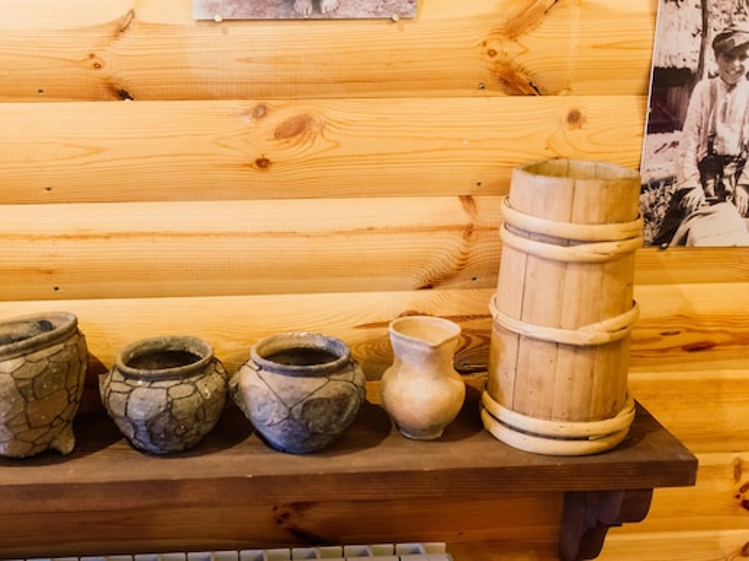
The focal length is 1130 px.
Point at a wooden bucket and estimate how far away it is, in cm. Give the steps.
Position in the image: (565, 308)
Opposite edges: (550, 453), (576, 163)
Span in the image = sqrt((576 - 550)**2 + (453 - 163)**2) = 291 px
Real span ~ 44.5 cm
Distance from the camera = focal length * real span / span in the image = 1130 * 44.5 / 291 = 172.8 cm
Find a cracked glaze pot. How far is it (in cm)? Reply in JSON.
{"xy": [16, 381], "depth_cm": 168.7}
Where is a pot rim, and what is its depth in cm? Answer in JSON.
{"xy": [5, 351], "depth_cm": 168.2}
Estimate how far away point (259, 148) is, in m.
1.862
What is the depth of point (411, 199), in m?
1.910
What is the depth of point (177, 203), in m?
1.885
